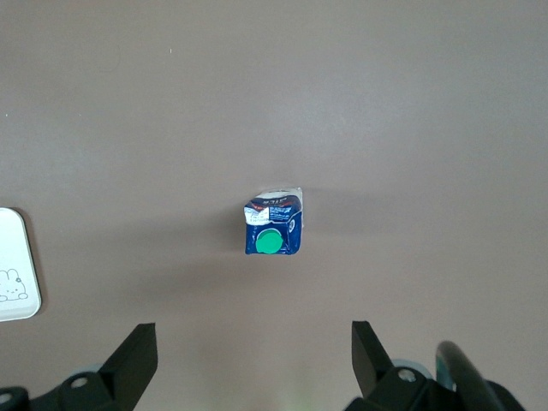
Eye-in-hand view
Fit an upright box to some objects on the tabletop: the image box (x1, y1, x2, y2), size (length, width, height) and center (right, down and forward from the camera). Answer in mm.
1. blue milk carton: [244, 188, 303, 254]; [78, 74, 205]; [4, 14, 523] mm

